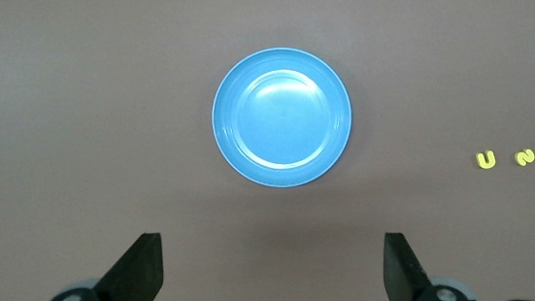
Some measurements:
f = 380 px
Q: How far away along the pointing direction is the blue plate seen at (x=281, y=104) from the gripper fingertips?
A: About 390mm.
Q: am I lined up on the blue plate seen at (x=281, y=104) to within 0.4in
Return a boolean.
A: False
